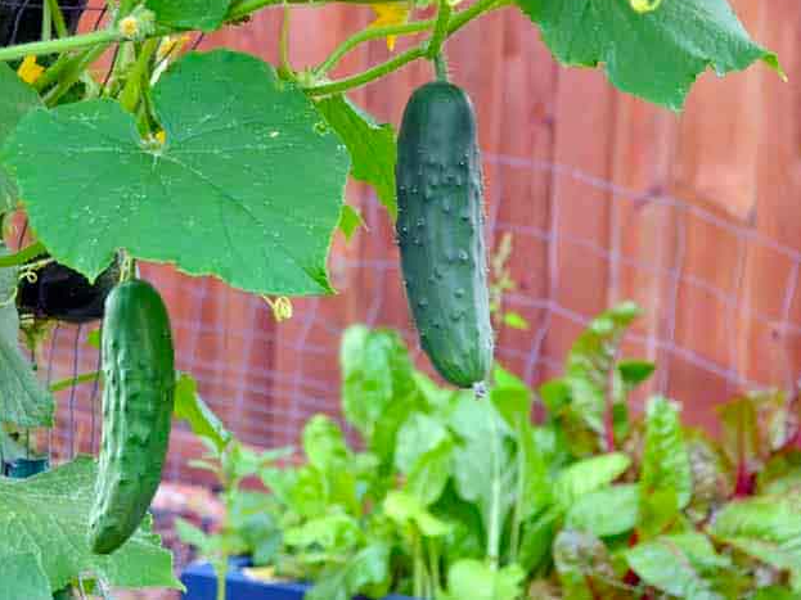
(1) distance from camera to the hanging cucumber at 442,231? Give it in feet. Leave out the unit.
Solution: 4.4
(2) Where along the depth axis is the spot at pixel 148,402, counting from the camera? Give it in feet. Leave out the unit.
Solution: 4.3
(3) Estimate the camera's range to the spot at pixel 207,143. Give it in feet. Leave out the unit.
Solution: 4.1
(4) Work out how far the spot at pixel 239,171 is from the camera's viewpoint. Give it in feet. Leave out the unit.
Solution: 4.0
(5) Does the spot at pixel 71,194 fall at a range of less than 7.6 ft from the camera?
Solution: yes
(6) distance from the hanging cucumber at 442,231 to the spot at pixel 207,143? Give it in feet. Leave out the unit.
Solution: 0.5
